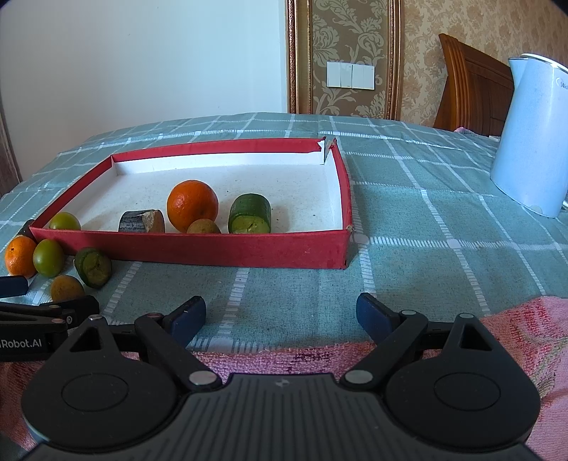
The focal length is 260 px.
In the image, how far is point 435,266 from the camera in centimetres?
17.6

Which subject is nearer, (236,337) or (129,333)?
(129,333)

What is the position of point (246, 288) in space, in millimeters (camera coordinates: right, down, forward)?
(-22, 33, 166)

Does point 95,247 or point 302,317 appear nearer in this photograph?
point 302,317

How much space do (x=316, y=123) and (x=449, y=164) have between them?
274 mm

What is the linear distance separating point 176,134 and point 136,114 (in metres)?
0.444

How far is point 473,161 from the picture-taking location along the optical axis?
368 millimetres

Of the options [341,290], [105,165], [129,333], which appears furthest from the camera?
[105,165]

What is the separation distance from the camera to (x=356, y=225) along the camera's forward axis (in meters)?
0.219

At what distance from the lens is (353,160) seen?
13.18 inches

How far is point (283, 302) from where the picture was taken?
6.15 inches

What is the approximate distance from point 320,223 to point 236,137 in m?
0.290

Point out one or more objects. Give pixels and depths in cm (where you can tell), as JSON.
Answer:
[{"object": "pink towel", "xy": [514, 329]}, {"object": "green checked cloth", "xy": [426, 248], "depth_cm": 19.2}, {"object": "red tray", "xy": [198, 248], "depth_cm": 16.9}, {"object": "white kettle", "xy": [531, 138]}]

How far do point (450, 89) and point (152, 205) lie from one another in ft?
3.386

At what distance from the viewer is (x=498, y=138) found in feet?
2.603

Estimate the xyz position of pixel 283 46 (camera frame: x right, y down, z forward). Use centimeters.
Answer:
(0.6, -57.7, 65.8)

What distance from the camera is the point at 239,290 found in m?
0.164

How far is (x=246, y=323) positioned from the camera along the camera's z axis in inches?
5.65
